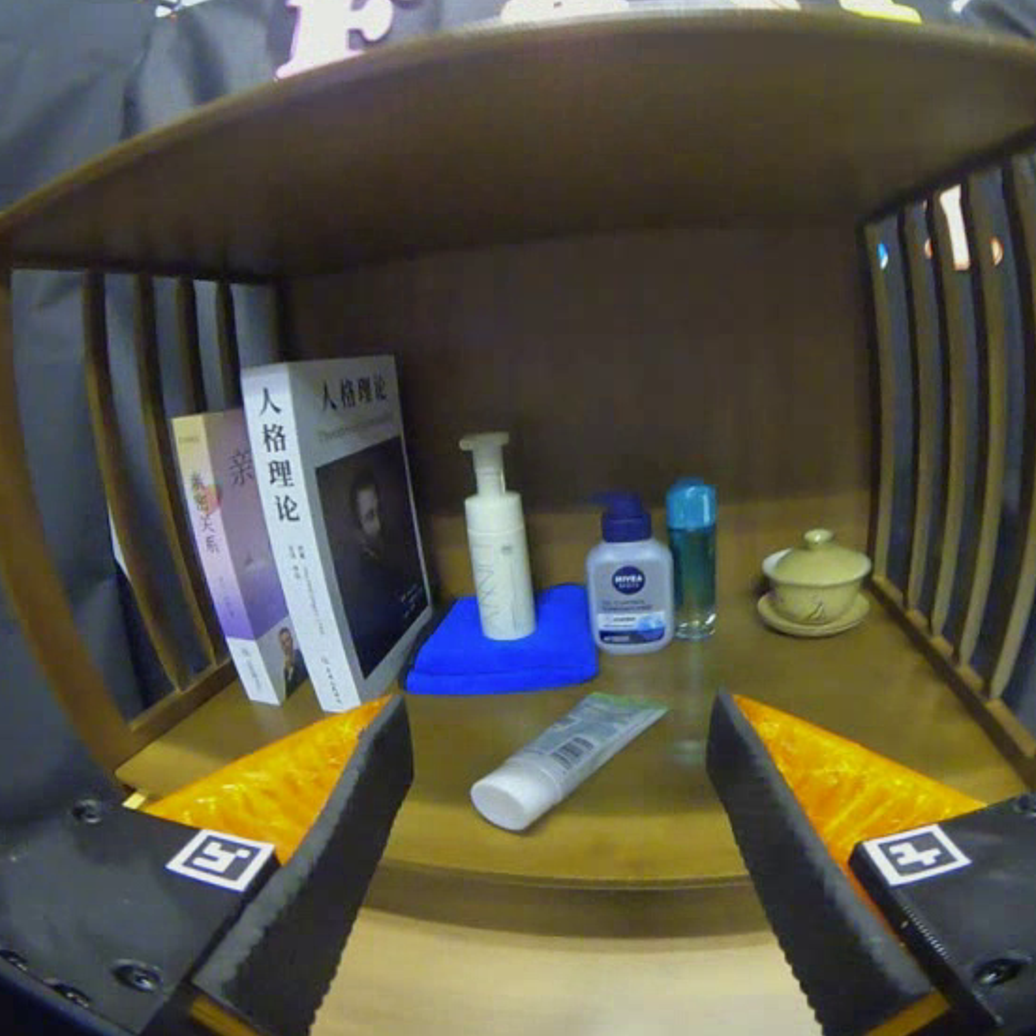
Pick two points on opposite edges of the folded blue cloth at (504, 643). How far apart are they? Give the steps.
Actual size ~ 12.7 cm
Edges: (416, 655), (588, 632)
Apparent size = sqrt((588 - 416)**2 + (655 - 632)**2) = 174 px
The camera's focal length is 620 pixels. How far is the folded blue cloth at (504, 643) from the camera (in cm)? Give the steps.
Distance = focal length * actual size / apparent size = 620 * 12.7 / 174 = 45.3 cm
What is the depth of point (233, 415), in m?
0.37
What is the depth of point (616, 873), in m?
0.22
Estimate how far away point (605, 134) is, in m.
0.26
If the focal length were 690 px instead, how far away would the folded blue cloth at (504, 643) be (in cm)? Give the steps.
Distance = focal length * actual size / apparent size = 690 * 12.7 / 174 = 50.4 cm
